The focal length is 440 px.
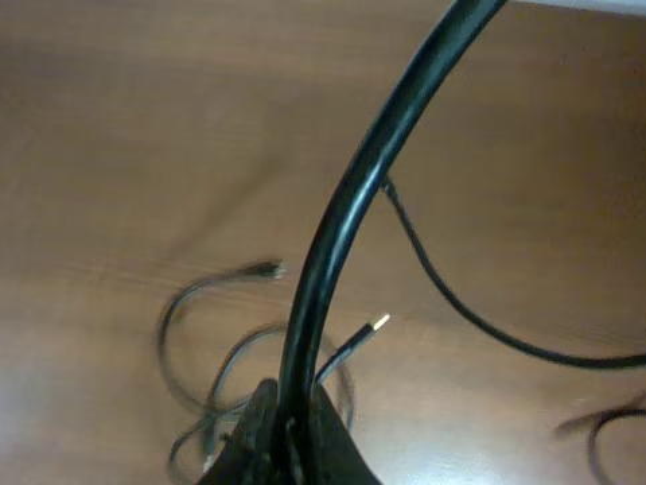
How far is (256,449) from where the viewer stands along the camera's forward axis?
0.063 metres

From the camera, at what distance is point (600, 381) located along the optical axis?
0.477 metres

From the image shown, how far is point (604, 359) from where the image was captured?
1.576 ft

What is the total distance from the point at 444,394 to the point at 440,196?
0.213 meters

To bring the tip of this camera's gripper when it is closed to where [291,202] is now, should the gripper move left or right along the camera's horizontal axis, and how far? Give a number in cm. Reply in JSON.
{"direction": "left", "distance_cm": 3.0}

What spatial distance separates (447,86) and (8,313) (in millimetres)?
551

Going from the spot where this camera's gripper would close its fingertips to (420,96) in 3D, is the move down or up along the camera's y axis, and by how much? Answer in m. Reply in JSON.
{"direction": "up", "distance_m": 0.057}

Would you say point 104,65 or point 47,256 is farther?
point 104,65

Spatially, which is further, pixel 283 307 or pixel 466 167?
pixel 466 167

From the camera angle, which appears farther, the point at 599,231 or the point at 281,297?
the point at 599,231

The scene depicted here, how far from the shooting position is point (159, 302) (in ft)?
1.509

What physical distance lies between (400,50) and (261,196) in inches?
9.39

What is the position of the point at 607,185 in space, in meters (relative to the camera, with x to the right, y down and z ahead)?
(0.320, -0.064, 0.510)

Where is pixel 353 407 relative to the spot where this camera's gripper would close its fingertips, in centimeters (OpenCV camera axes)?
(3.7, 13.7, 36.3)

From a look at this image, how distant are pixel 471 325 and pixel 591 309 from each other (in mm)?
133

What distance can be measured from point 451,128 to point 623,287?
0.255m

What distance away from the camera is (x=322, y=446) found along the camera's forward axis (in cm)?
6.4

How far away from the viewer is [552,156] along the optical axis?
51.1 centimetres

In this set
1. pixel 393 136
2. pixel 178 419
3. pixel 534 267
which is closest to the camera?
pixel 393 136

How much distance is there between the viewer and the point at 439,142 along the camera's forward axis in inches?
19.89

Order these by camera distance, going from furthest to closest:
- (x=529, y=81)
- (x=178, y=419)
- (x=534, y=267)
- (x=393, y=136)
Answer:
(x=529, y=81)
(x=534, y=267)
(x=178, y=419)
(x=393, y=136)

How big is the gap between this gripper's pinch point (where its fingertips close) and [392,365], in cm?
39.1

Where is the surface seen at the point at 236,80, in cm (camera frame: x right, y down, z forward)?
(-10.1, -18.8, 50.1)

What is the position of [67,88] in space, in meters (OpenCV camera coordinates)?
(-0.297, -0.179, 0.488)

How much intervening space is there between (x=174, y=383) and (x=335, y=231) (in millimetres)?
434

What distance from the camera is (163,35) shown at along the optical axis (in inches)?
19.85

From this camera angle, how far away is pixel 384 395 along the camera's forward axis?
1.512 ft
